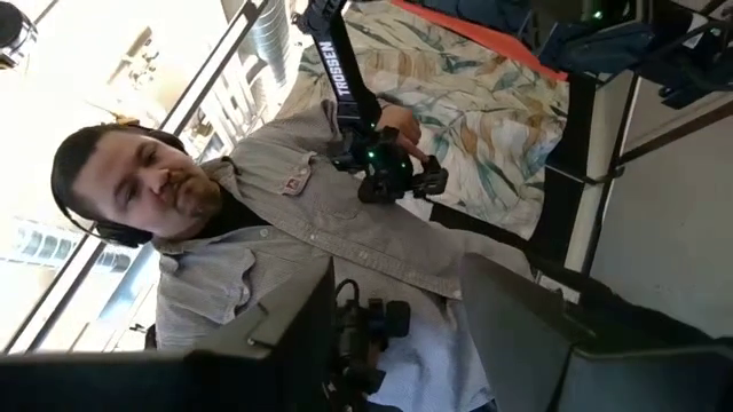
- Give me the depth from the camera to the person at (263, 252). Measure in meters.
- 0.657 m.
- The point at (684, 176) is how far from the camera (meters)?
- 1.450 m.
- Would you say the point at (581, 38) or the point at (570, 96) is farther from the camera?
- The point at (570, 96).
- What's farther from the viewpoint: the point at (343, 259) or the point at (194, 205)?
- The point at (343, 259).
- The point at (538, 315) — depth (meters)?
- 0.067 m.
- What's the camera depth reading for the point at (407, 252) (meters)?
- 0.720 m.
